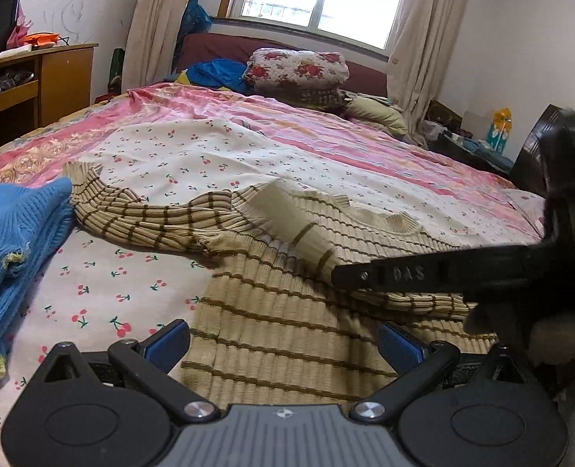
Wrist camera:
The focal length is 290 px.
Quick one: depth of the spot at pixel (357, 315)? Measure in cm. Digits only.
23.5
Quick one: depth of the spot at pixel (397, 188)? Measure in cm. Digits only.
56.3
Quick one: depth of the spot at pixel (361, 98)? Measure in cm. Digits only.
159.2
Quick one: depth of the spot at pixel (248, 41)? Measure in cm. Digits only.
179.9
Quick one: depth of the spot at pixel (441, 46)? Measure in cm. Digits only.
170.5
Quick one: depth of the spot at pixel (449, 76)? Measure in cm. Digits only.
185.4
